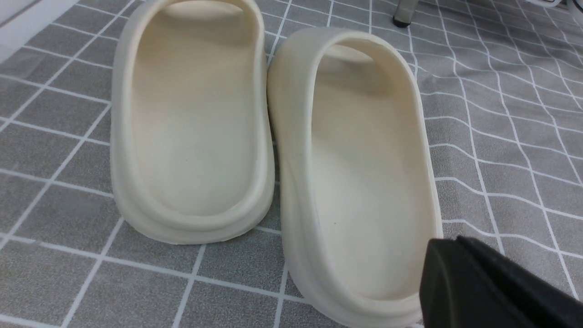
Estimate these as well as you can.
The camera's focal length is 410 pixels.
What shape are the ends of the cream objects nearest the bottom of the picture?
Rounded
Report the depth value at the cream slipper at column 355, row 160. [inches] No need to be exact.
11 inches
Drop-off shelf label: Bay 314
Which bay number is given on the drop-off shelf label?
The label gives bay 314.
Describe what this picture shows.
Two cream, slipper-like objects with hollow openings sit side by side on a grey surface with a grid of pale lines, with a black gripper part at the lower right.
